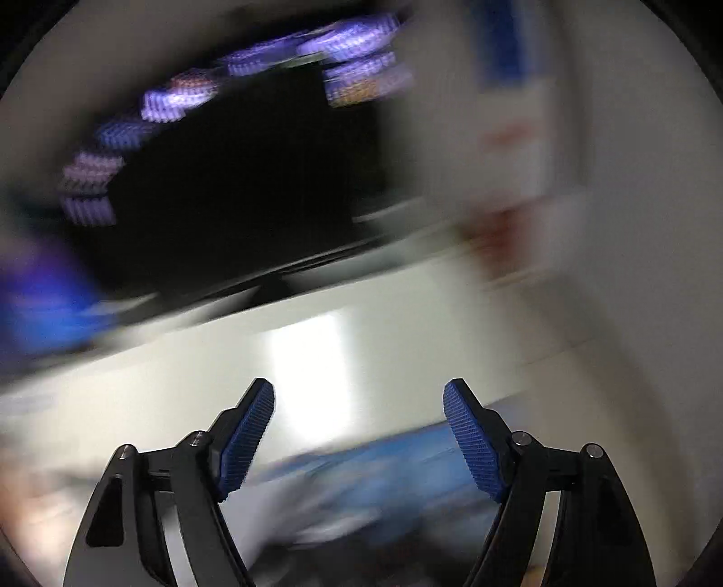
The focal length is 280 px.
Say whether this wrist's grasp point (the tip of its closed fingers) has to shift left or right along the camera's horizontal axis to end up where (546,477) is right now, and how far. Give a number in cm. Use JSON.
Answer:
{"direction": "right", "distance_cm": 4.8}

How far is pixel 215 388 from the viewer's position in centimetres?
24.8

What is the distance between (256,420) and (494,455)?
0.266ft

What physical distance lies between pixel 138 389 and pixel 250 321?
0.182 metres

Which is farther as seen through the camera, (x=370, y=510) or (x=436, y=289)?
(x=436, y=289)

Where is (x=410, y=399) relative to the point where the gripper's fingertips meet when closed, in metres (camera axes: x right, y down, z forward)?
(0.041, 0.042, 0.089)

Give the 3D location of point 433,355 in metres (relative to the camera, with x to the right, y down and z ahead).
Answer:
(0.064, 0.045, 0.237)

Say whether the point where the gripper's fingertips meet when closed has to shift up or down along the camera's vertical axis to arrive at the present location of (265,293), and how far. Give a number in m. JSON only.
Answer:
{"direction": "up", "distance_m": 0.048}

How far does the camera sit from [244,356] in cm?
26.5

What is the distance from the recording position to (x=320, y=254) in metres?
0.347

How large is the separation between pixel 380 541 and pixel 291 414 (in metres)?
0.130

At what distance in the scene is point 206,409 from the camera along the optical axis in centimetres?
23.5

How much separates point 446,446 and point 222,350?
23.7 cm

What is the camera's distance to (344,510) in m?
0.164

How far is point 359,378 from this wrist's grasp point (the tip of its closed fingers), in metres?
0.110

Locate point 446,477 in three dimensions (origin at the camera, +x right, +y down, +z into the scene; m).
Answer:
(0.066, 0.132, 0.176)

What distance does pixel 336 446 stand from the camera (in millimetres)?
203

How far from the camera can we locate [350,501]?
0.555 ft

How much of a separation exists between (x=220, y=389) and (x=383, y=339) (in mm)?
169

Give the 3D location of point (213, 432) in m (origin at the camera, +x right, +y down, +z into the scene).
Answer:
(-0.047, 0.041, 0.074)

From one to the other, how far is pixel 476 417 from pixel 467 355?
0.513ft

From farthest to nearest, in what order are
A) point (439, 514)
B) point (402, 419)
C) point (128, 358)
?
1. point (128, 358)
2. point (402, 419)
3. point (439, 514)

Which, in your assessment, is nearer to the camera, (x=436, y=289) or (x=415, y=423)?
(x=415, y=423)

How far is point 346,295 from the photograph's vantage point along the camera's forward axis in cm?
28.9

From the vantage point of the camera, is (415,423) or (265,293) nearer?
(415,423)

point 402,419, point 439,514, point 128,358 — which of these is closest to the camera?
point 439,514

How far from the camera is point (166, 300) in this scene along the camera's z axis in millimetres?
346
